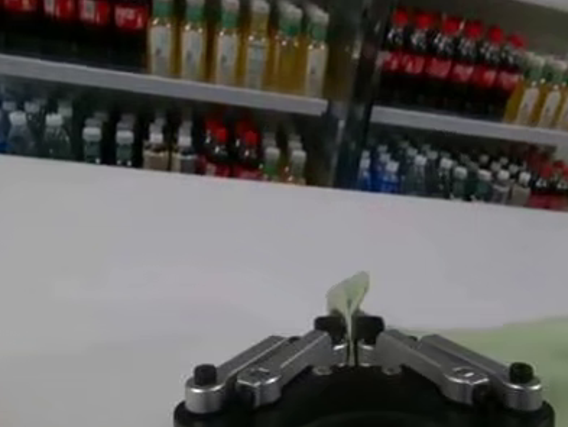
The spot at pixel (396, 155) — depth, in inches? Maybe 55.2 in.
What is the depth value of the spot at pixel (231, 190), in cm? Looks like 45.4 cm.
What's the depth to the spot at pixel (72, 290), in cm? 30.3 cm, roughly.
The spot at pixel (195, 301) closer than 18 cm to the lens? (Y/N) N
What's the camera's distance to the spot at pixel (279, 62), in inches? Its depth is about 45.4 in.
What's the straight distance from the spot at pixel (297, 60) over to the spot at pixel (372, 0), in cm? 23.2 cm or so.
